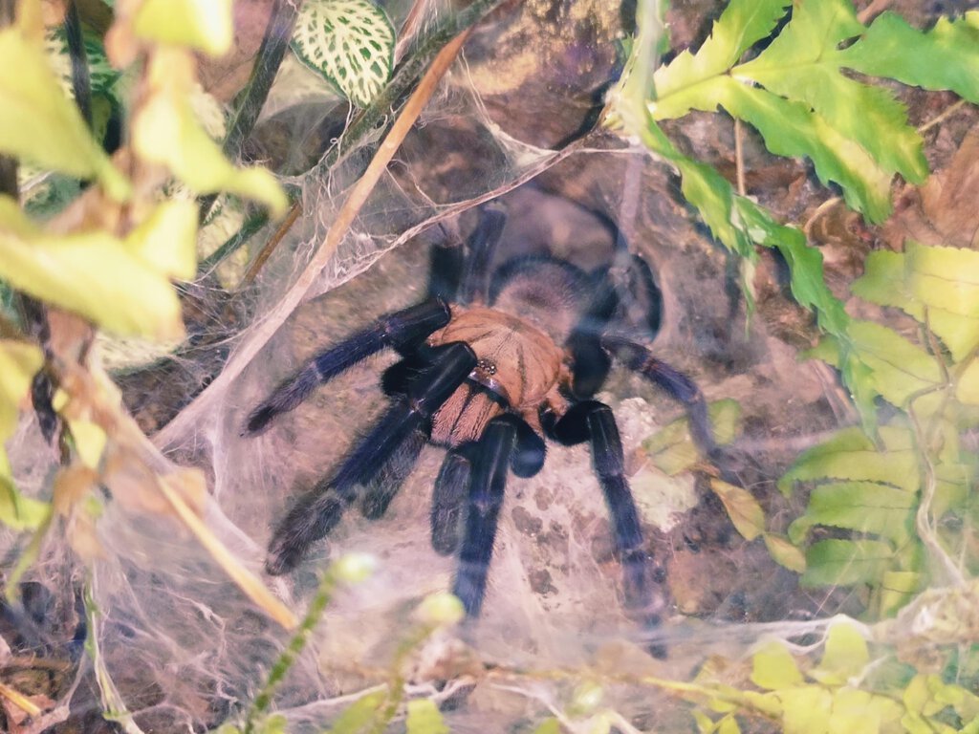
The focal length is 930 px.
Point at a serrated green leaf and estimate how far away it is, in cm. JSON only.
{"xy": [859, 460], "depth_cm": 21.0}
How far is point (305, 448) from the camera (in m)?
0.240
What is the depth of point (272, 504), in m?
0.220
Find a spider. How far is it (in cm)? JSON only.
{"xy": [486, 405], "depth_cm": 26.3}
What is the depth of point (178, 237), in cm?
9.8
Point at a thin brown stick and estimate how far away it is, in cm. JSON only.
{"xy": [323, 249], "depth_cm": 19.3}
